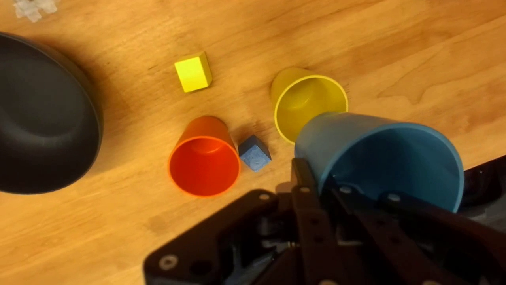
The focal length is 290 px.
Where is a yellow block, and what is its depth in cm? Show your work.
Pixel: (192, 66)
Edge pixels: (188, 55), (199, 89)
Size in pixels = √((199 − 188)² + (89 − 55)²) = 36 px
True size ≈ 3.7 cm
Distance from the camera = focal length × true size / size in pixels = 290 × 3.7 / 36 = 29.8 cm
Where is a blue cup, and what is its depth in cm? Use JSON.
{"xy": [382, 154], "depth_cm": 20.1}
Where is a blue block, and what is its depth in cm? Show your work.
Pixel: (253, 151)
Edge pixels: (243, 142), (265, 164)
Size in pixels = √((265 − 243)² + (164 − 142)²) = 31 px
True size ≈ 4.2 cm
Distance from the camera = focal length × true size / size in pixels = 290 × 4.2 / 31 = 39.3 cm
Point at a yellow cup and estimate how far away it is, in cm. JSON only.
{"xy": [308, 95], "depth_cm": 36.2}
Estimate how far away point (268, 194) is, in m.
0.122
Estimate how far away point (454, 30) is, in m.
0.359
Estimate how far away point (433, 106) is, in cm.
40.5
